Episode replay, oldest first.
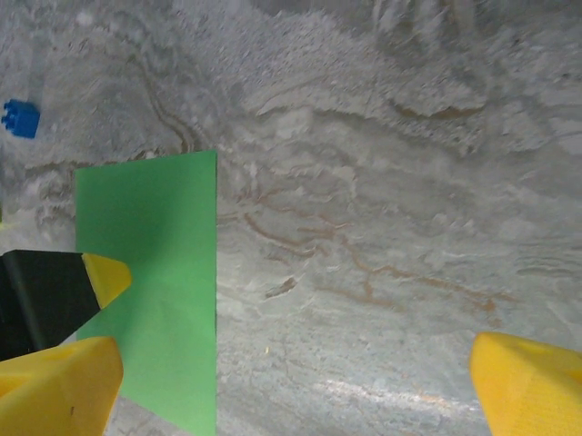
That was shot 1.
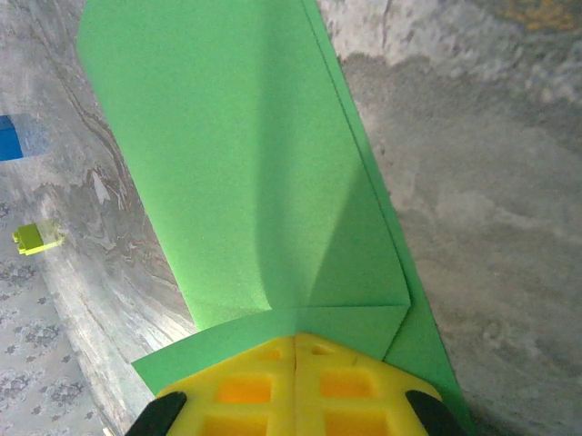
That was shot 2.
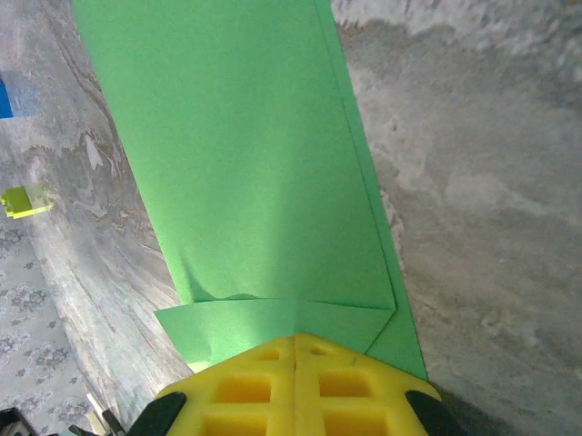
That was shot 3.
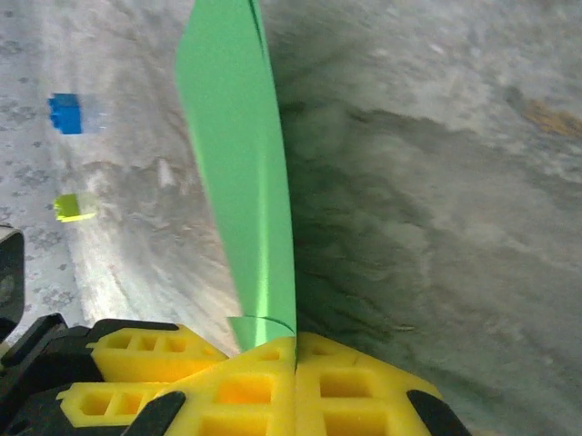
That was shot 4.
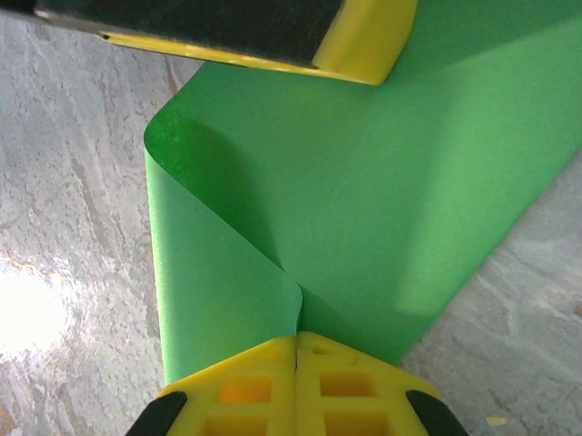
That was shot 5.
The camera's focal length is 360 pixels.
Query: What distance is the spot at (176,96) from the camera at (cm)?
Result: 11.9 centimetres
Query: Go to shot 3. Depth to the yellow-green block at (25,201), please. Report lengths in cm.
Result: 43.3 centimetres
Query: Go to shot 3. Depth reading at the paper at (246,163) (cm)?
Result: 8.7 centimetres
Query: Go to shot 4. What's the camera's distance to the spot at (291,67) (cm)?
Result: 11.4 centimetres
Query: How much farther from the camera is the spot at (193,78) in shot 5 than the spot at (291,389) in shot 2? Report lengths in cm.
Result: 5.1 centimetres
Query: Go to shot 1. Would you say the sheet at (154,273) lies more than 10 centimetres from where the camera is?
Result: yes
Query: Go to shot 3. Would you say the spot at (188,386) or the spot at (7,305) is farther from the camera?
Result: the spot at (7,305)
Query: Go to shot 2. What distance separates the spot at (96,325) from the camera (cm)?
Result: 33.9 centimetres
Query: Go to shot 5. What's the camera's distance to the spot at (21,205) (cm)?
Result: 16.1 centimetres
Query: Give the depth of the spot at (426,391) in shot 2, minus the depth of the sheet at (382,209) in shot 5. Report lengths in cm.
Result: -2.3 centimetres
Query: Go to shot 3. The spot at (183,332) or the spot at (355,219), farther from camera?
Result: the spot at (183,332)
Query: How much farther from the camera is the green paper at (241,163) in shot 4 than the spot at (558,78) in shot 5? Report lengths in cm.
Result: 6.9 centimetres
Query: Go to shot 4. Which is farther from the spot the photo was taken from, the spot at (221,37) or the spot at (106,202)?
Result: the spot at (106,202)
